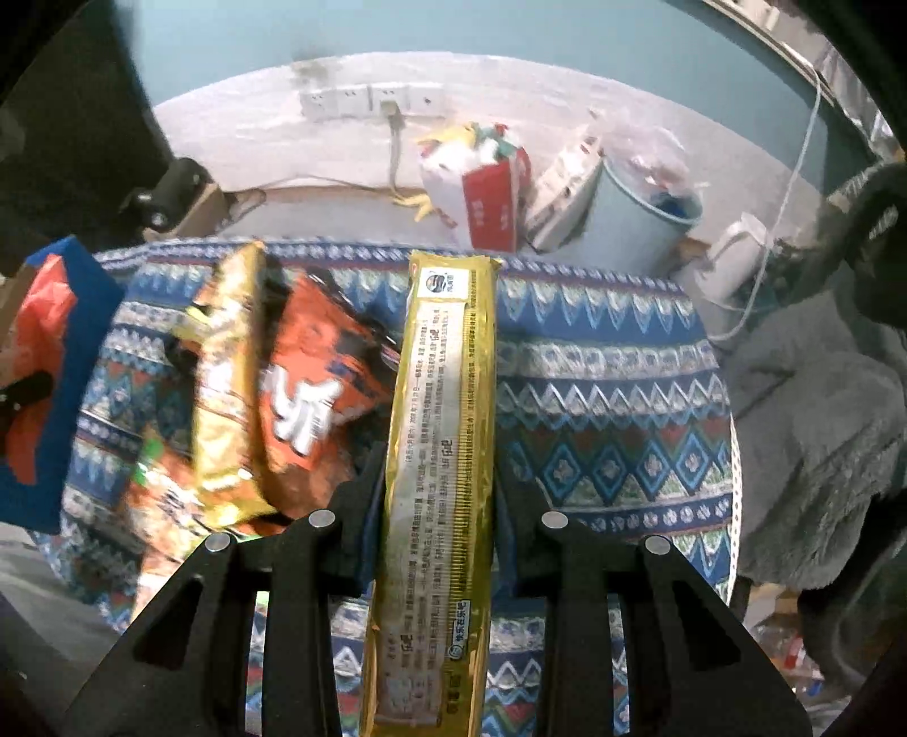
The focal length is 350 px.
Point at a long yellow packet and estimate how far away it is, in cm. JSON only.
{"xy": [426, 643], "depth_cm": 6.8}
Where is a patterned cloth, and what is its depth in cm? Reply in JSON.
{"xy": [612, 397], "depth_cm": 25.1}
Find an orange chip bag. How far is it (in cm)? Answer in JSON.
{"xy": [319, 382], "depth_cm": 17.5}
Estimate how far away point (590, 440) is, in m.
0.240
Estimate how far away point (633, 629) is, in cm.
4.9
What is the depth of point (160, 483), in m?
0.154
